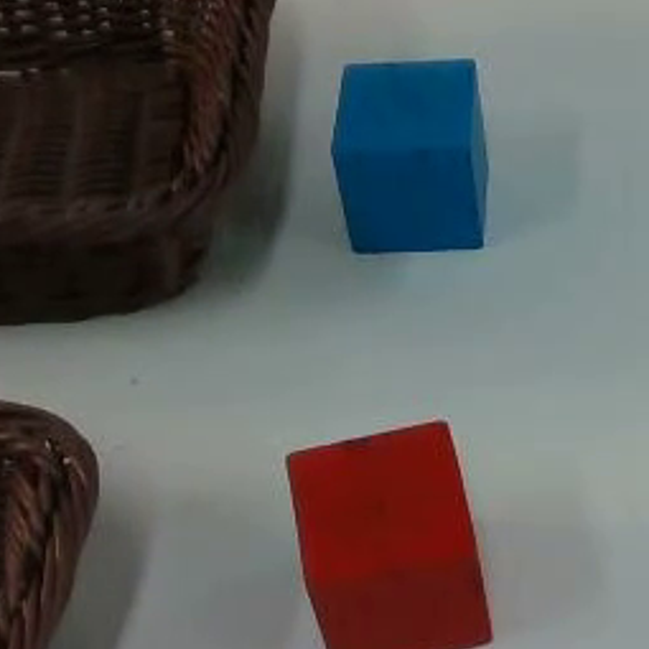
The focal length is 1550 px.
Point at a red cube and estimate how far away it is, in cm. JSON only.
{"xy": [385, 520], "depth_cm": 43.1}
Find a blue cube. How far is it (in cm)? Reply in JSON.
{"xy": [408, 151], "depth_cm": 53.5}
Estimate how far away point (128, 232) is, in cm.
49.5
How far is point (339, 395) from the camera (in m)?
0.528
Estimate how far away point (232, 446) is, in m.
0.517
